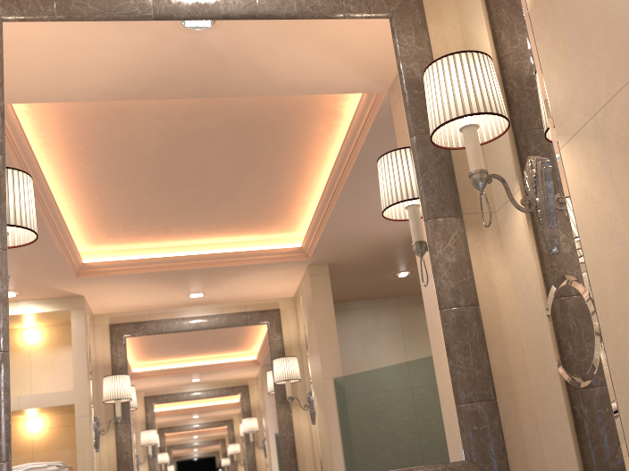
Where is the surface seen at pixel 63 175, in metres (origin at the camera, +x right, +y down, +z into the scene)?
(-0.55, -0.13, 1.80)

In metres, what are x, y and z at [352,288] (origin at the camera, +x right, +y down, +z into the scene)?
(0.09, 0.12, 1.81)

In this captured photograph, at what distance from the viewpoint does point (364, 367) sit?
68.9 inches

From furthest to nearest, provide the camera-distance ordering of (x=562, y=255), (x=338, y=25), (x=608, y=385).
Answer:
(x=338, y=25), (x=562, y=255), (x=608, y=385)

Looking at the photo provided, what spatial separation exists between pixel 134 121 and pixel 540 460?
3.98 feet

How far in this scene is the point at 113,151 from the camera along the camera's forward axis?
6.01ft

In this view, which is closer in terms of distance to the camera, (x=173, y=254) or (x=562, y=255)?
(x=562, y=255)

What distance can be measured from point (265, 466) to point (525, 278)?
72cm

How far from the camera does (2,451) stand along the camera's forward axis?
1581mm

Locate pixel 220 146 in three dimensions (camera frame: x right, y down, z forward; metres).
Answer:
(-0.22, -0.21, 1.87)

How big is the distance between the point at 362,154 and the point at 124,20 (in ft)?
2.14

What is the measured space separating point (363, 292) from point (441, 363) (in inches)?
9.5

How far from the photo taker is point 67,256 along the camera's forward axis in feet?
5.71

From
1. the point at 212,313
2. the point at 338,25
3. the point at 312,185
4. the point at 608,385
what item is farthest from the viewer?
the point at 338,25

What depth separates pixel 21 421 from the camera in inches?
63.7

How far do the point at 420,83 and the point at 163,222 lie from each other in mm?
724

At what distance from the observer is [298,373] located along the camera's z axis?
68.0 inches

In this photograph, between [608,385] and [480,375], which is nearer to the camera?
[608,385]

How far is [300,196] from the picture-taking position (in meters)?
1.86

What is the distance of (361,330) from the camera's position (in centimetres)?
178

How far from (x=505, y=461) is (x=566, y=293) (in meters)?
0.41

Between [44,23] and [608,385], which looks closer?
[608,385]

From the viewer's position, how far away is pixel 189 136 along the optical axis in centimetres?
187
